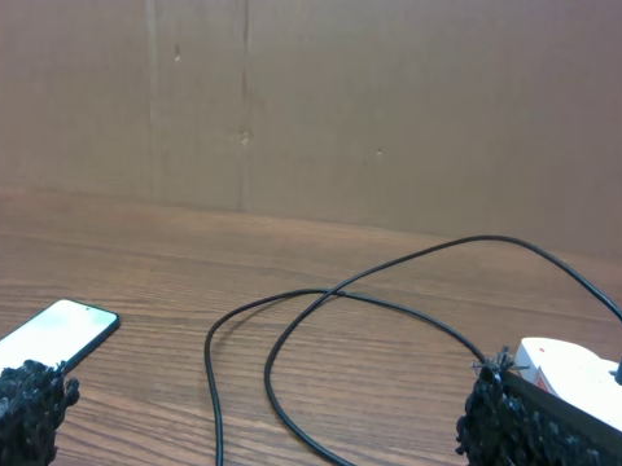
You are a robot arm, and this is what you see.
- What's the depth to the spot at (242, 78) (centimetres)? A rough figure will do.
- Around 58 cm
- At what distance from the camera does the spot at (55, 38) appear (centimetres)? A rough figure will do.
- Around 58 cm
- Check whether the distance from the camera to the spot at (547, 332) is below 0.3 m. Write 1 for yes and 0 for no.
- 0
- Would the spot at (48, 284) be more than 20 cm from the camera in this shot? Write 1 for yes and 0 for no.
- 1
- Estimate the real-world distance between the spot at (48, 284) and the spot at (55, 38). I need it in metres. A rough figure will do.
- Around 0.38 m
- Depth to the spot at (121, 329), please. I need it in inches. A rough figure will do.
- Around 15 in
